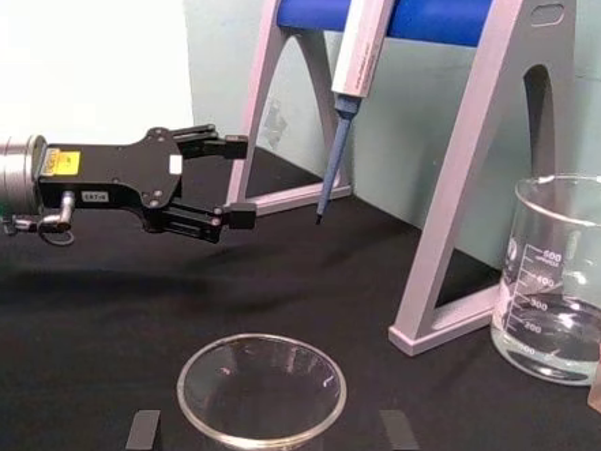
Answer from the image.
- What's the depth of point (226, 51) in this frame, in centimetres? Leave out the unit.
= 92.0
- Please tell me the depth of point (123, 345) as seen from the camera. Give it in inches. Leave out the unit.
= 15.2
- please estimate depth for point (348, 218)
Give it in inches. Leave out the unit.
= 24.1
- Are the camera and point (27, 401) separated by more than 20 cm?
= yep
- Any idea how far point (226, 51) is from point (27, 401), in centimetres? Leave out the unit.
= 72.2
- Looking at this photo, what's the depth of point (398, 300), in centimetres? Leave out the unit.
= 45.7
